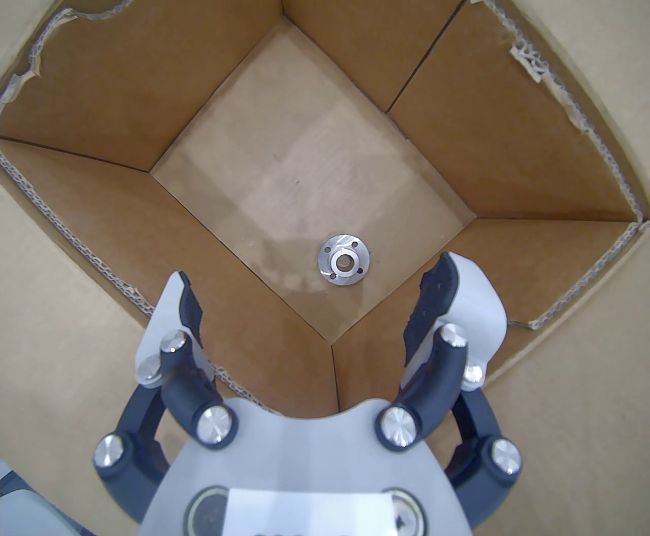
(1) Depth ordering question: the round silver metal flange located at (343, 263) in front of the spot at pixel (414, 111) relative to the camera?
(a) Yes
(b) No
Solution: b
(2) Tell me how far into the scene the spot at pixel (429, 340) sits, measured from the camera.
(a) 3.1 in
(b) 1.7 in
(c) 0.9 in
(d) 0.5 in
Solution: a
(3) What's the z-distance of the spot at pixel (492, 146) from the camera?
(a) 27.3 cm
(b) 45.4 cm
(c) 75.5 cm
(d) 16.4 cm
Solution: d
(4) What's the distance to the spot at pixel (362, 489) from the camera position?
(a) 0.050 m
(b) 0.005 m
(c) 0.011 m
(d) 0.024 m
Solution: a
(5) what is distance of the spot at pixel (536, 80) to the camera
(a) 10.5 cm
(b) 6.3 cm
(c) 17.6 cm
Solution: a
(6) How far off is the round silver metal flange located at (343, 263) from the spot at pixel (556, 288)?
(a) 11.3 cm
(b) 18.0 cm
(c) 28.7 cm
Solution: b
